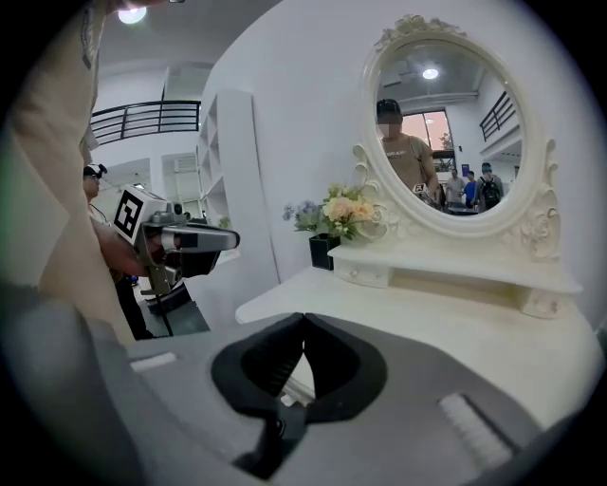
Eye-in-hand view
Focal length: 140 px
The photo places the drawer at (369,276) at a depth of 383 mm.
The distance between the lens and the spot at pixel (429,299) is 286 mm.
Depth comparison of the spot at pixel (348,118) and the spot at pixel (294,175): the farther is the spot at pixel (294,175).
Seen from the camera, the spot at pixel (219,187) lies at a depth of 1028 mm.
For the spot at pixel (208,131) versus the spot at pixel (319,129), the deeper object is the spot at pixel (208,131).
The vector from the spot at pixel (319,129) to the drawer at (369,276) has a length of 602 mm.
The estimated depth of the spot at pixel (355,186) from the camera is 475 mm.
